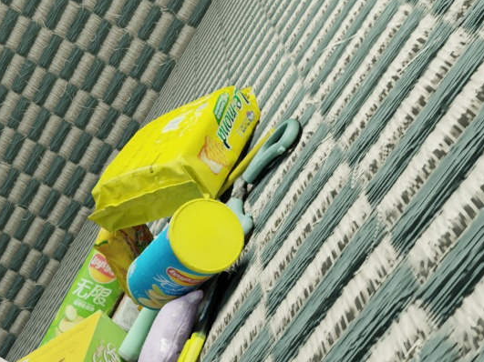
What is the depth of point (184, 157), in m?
1.007
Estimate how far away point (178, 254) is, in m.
0.829
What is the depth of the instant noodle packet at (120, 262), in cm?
108.3
